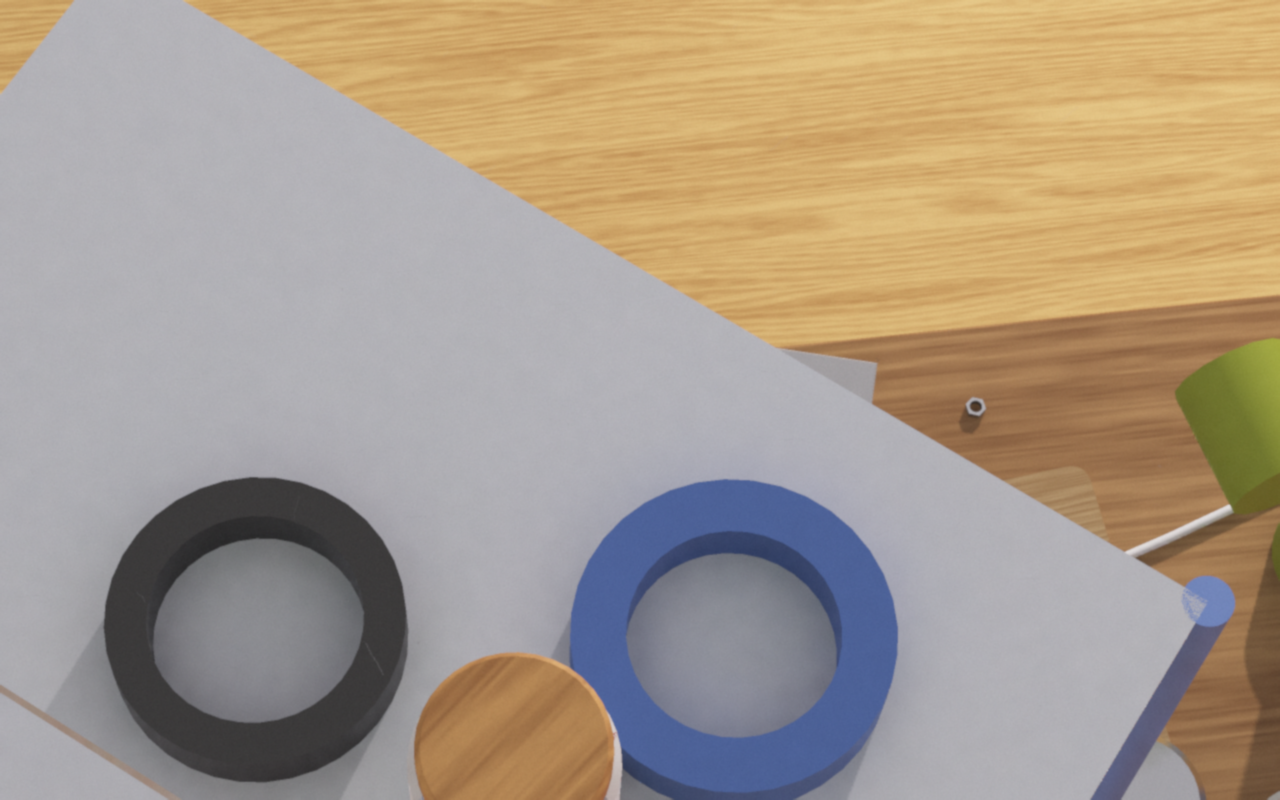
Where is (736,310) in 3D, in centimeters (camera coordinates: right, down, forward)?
(7.6, -7.0, 270.9)

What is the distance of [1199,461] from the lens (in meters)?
1.87

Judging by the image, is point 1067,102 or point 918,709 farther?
point 1067,102

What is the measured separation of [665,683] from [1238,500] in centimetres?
40.2

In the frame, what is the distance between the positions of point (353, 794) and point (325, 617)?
0.217ft

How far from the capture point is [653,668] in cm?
123.0

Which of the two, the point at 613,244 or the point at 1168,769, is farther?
the point at 613,244

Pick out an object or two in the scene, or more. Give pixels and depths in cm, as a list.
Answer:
- nut (977,402): 187.8 cm

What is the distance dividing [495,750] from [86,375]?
0.25 m

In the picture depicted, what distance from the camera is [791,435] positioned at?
1264 millimetres

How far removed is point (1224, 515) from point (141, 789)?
65.2 cm

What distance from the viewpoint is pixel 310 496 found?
122.5 cm

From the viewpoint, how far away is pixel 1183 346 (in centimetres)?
189.7

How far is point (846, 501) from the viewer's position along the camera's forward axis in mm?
1255

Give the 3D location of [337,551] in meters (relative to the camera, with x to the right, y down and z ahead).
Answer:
(-0.107, 0.054, 1.220)

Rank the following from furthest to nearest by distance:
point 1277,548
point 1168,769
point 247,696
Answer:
point 1277,548 → point 1168,769 → point 247,696

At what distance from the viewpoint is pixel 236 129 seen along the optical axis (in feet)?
4.28

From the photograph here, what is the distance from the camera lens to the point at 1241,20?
2.82m
